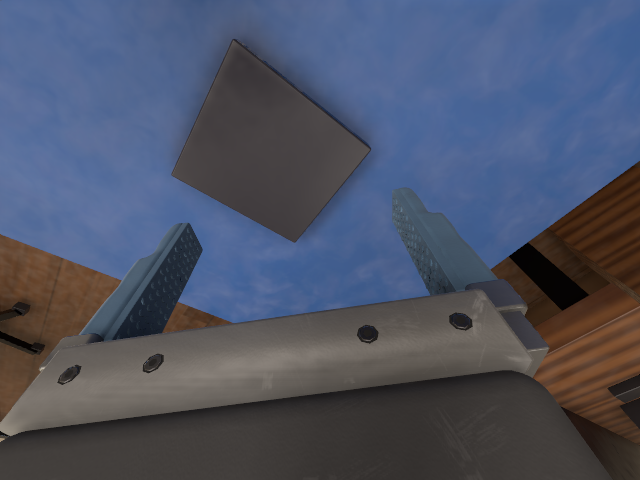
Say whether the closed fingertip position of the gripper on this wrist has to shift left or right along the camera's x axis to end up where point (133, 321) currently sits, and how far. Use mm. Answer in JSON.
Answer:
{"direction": "left", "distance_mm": 52}

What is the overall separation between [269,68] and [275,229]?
14.8 cm

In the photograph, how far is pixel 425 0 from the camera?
0.207 m

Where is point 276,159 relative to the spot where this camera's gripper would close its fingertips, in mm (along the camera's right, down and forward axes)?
(-25, -64, 100)

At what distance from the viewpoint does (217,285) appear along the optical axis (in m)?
0.363

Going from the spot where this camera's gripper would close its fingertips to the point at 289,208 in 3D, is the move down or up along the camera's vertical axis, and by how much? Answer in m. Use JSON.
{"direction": "up", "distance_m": 0.022}

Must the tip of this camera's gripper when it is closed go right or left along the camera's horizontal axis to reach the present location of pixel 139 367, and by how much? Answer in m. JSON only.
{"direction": "left", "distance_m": 0.027}

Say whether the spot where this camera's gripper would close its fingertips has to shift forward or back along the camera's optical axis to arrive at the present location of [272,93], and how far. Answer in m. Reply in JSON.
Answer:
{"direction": "forward", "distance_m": 0.069}

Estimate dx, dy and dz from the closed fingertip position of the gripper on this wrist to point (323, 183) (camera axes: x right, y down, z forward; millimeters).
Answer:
(19, -45, 115)

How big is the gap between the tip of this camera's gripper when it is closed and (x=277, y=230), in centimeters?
14.7

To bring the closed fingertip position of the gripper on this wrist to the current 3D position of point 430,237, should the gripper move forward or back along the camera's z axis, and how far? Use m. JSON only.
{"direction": "back", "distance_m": 0.046}

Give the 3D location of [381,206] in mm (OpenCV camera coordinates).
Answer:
(69, -38, 307)

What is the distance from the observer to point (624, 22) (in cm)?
22.1

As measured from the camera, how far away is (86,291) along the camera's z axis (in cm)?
131.4

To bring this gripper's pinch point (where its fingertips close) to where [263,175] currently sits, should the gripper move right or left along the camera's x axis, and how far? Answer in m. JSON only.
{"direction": "left", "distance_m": 0.039}

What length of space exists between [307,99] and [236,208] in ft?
0.409

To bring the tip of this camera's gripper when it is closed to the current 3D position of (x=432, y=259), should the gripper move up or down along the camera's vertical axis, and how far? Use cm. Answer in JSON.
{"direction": "down", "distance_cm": 1.8}

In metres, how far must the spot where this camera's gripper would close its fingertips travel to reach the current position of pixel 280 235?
0.172

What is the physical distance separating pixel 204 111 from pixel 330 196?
133 millimetres

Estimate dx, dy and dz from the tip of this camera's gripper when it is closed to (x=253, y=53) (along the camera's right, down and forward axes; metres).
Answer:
(-0.035, -0.132, 0.055)
